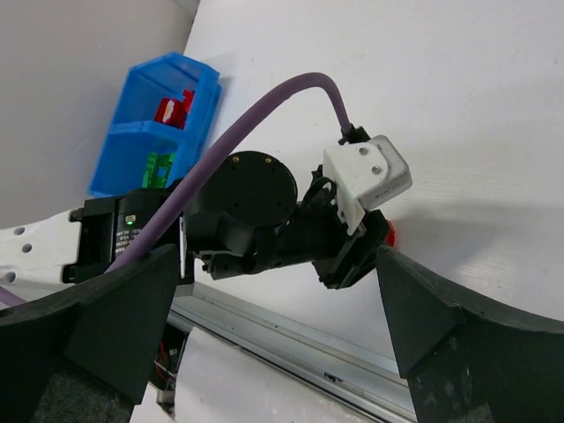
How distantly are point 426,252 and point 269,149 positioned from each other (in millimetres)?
307

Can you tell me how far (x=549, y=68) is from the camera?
1.092 feet

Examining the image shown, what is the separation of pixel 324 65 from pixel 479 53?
0.226 meters

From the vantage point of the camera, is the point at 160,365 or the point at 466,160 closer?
the point at 466,160

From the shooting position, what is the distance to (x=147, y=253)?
0.426 feet

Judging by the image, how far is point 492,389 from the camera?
0.214ft

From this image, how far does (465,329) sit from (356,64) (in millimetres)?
485

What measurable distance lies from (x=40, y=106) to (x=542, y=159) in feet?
2.874

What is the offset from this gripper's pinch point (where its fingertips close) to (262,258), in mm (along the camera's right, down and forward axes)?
(-15, 18, 113)

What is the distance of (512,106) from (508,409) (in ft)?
1.197

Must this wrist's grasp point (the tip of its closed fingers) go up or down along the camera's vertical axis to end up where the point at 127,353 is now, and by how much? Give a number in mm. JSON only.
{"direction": "down", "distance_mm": 24}

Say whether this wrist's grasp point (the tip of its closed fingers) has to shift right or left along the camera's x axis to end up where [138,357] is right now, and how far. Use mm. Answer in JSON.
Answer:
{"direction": "left", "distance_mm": 43}

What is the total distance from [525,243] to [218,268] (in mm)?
272

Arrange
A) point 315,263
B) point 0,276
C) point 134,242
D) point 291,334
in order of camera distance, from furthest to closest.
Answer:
point 291,334 > point 315,263 > point 0,276 > point 134,242

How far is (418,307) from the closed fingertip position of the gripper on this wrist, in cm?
6.6

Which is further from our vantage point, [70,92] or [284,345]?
[70,92]

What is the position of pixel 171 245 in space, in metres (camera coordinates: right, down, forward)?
(-0.049, 0.015, 0.142)

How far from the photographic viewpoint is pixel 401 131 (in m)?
0.421

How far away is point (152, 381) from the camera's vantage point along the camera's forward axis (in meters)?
0.606

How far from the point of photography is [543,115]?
32.6cm

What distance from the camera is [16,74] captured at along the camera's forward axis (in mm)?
687

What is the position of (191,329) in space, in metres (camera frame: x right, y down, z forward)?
(-0.164, 0.200, 0.574)

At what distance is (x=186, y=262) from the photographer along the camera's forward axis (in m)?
0.247

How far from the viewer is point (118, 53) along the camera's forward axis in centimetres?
82.3

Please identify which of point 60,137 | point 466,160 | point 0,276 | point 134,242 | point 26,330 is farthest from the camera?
point 60,137

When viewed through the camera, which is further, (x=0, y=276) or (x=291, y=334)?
(x=291, y=334)

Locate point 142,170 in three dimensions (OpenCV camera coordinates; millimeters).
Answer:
(-351, -92, 819)
